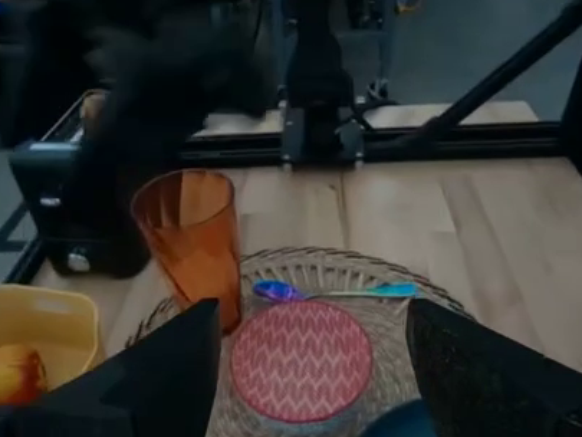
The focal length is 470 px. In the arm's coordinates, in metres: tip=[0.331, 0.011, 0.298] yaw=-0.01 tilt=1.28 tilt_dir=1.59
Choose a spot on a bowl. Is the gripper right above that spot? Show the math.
Bowl: at (299, 361)
Spot straight below the gripper: below the picture
Gap right in the picture ≈ -0.015 m
Gap up in the picture ≈ 0.177 m
Picture right, in the arm's axes = (cos(yaw), sin(yaw)) = (cos(-0.01), sin(-0.01)) = (1.000, -0.010)
Picture up, in the arm's axes = (-sin(yaw), cos(yaw)) = (0.010, 1.000)
Move = gap right × picture right + gap up × picture up = -0.015 × (1.000, -0.010) + 0.177 × (0.010, 1.000) = (-0.013, 0.177) m
Goal = tip + move = (0.331, 0.011) + (-0.013, 0.177) = (0.318, 0.188) m
Length of the move = √((-0.013)² + 0.177²) = 0.177 m
Lined up (within 0.02 m)? 0.177 ≥ 0.02, so no
